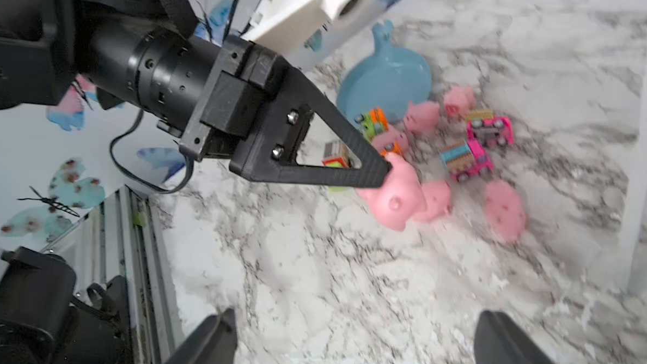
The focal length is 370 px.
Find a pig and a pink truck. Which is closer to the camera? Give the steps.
Pig: at (504, 206), depth ≈ 32.4 cm
Pink truck: at (468, 161), depth ≈ 37.5 cm
Depths: 32.4 < 37.5
Closer to the camera: pig
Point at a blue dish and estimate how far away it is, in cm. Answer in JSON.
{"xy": [391, 79], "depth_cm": 55.2}
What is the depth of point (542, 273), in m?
0.30
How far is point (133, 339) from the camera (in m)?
0.42
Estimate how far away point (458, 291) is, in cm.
32.0
